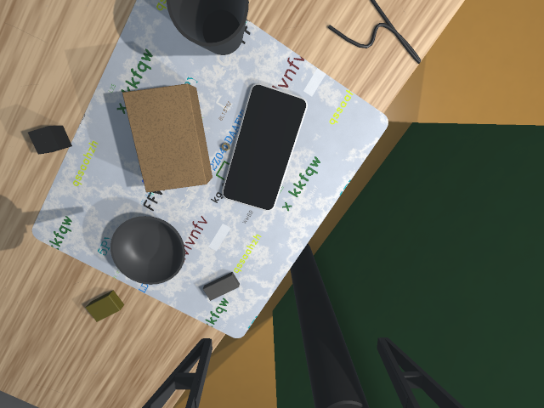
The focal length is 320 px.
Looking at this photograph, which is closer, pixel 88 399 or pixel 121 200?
pixel 121 200

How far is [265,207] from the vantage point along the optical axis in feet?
1.411

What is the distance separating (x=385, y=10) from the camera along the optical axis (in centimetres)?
38.0

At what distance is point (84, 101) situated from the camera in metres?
0.397

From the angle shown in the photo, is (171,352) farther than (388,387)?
No

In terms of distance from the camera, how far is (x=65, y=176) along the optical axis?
42.0cm

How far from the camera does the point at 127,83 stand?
1.288ft

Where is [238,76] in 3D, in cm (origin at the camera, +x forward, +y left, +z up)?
(39.4, 4.2, 15.8)

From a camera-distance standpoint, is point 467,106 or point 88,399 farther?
point 467,106

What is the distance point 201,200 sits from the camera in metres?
0.433

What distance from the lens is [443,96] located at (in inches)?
41.72

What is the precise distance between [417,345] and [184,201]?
463 mm

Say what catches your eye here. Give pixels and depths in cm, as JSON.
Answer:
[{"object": "block", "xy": [221, 286], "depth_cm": 45.4}, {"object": "cup", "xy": [211, 22], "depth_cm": 37.4}, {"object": "box", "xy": [168, 137], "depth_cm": 36.3}, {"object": "phone", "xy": [263, 146], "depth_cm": 40.9}, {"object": "bowl", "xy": [148, 250], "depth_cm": 44.6}]

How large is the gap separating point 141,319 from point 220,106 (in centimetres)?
33.5

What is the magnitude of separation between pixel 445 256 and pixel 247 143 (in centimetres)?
45.1

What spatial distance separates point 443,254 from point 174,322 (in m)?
0.505

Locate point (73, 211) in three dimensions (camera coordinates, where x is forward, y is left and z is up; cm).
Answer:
(43.3, 27.1, -1.0)

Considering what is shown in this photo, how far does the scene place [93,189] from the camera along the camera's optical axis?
16.75 inches
